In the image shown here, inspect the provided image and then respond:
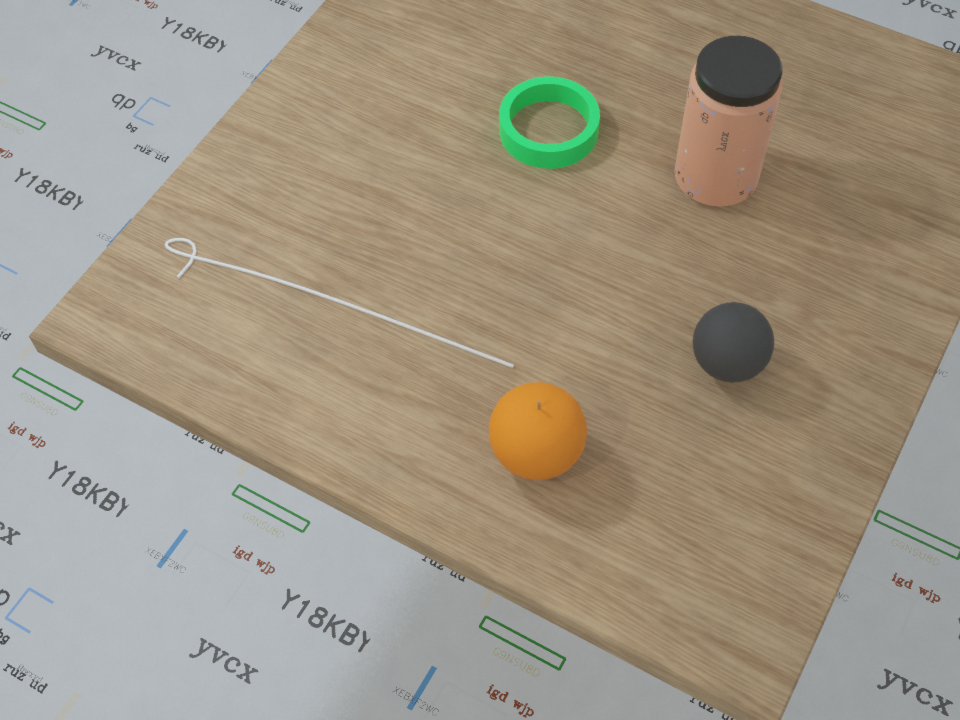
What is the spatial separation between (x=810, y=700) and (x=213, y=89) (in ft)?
4.496

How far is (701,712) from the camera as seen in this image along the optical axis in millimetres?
1649

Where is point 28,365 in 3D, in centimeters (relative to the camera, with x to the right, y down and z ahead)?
(-66.9, 0.8, 193.7)

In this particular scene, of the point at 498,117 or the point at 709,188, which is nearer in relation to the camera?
the point at 709,188

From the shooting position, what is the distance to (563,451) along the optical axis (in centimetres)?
100.9

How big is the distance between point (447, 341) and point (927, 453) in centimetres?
98.0

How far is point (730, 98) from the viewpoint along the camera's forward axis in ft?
3.547

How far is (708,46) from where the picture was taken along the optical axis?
3.631 ft

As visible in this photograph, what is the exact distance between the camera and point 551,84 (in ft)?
4.113

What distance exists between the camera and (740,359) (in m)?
1.054

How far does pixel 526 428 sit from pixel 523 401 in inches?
0.91

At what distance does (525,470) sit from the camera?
3.335 feet

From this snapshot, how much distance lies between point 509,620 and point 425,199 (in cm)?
71.0

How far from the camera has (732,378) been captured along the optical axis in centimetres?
106.9

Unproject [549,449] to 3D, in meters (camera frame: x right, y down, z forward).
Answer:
(0.053, 0.069, 1.004)

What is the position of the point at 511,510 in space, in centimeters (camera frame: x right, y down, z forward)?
(2.5, 12.0, 104.3)

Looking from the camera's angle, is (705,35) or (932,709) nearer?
(705,35)

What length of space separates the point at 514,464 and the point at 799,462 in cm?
23.7

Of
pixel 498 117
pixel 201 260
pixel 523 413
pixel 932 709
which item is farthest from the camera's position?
pixel 932 709

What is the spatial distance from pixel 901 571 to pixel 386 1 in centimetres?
100.8

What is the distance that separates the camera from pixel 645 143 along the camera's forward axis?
1.243m

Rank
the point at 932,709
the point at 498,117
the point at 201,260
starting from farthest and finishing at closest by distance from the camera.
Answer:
the point at 932,709 > the point at 498,117 > the point at 201,260
